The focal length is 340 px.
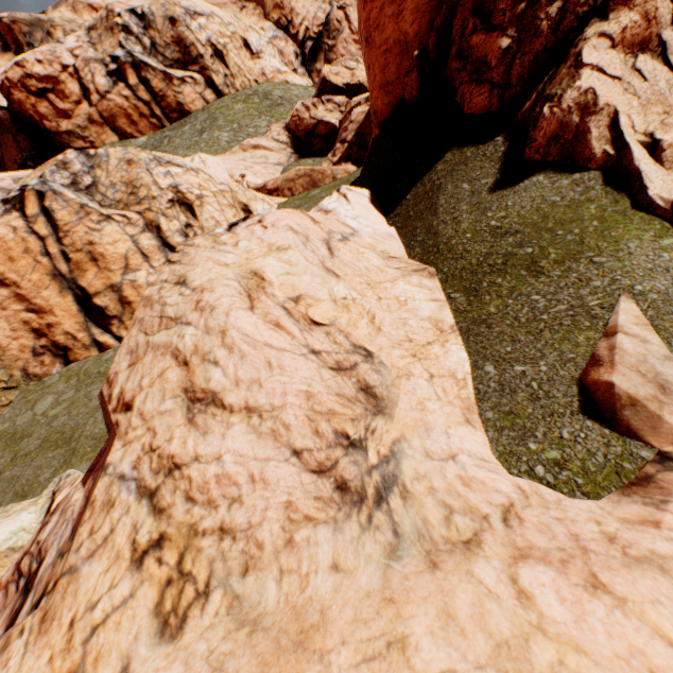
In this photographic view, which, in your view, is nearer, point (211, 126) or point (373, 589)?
point (373, 589)

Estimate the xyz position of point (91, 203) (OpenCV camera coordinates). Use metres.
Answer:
(-11.35, -6.19, 15.77)

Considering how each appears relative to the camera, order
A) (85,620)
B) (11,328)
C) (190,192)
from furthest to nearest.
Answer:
(190,192)
(11,328)
(85,620)

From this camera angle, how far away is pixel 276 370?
10.7ft

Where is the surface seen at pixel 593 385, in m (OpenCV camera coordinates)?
(2.27, 0.43, 2.99)

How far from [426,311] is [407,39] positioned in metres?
7.39

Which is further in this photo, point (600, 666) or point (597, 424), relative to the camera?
point (597, 424)

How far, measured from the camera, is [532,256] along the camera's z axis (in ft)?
13.3

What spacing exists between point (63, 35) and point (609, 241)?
81076mm

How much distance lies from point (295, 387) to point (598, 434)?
2626 mm

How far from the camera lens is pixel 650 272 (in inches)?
133

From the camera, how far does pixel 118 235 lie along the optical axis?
1538 centimetres

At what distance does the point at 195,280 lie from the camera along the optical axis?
383 cm

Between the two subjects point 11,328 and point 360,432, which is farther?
point 11,328

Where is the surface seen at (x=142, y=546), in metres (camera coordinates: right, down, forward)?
(-1.50, 1.62, 2.63)

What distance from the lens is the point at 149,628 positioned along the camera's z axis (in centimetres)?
232

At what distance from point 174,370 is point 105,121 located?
59493mm

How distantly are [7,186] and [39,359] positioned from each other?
8153 mm

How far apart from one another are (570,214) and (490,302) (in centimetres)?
155

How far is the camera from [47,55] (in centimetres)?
4306

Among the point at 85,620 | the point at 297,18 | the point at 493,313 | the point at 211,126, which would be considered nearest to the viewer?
the point at 85,620

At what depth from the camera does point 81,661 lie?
2245 mm

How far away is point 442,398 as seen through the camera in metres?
3.38
